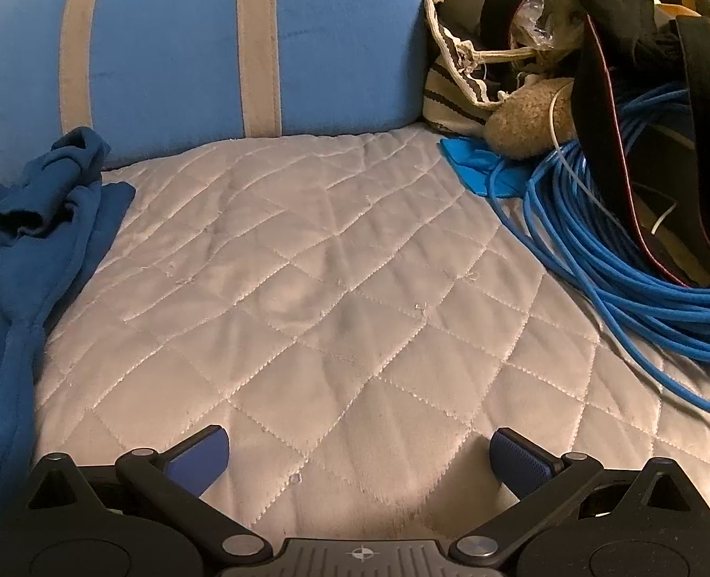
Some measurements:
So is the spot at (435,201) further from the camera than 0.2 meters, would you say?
Yes.
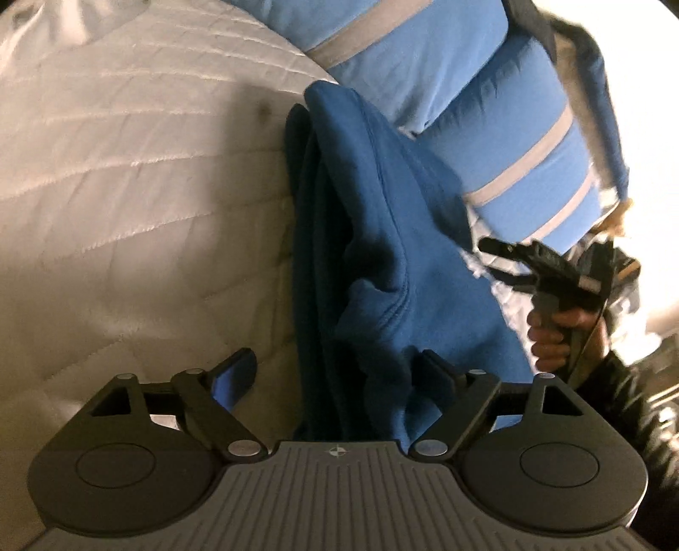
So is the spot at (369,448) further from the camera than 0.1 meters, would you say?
No.
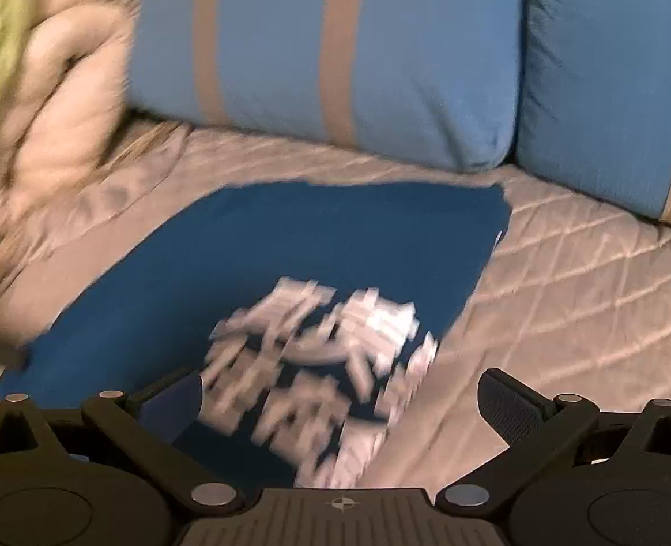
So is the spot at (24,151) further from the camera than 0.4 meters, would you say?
Yes.
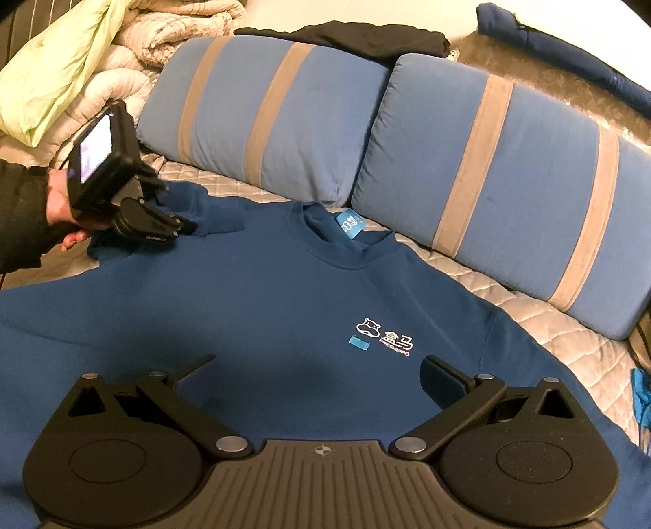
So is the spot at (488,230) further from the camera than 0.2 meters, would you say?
Yes.
